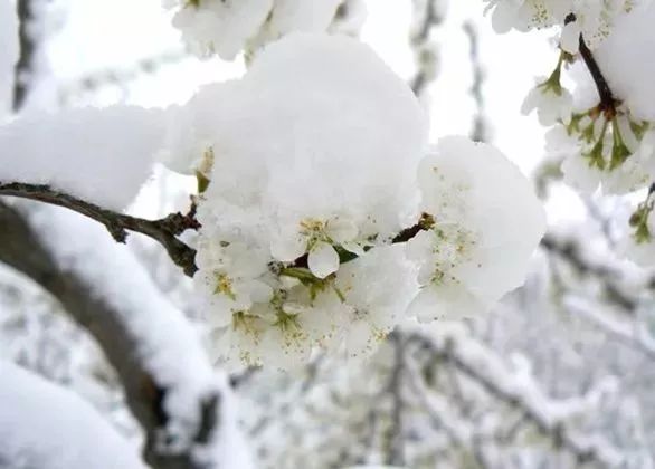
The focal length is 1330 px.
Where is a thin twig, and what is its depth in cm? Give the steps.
Pixel: (596, 76)
Edge pixels: (570, 13), (613, 117)
Size in the image = √((613 - 570)² + (117 - 13)²) = 113 px
Actual size ≈ 3.5 cm
Distance from the camera = focal length · actual size / size in the image = 1330 · 3.5 / 113 = 41.2 cm
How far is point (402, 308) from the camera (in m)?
0.378
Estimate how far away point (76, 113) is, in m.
0.419
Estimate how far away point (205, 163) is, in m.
0.361
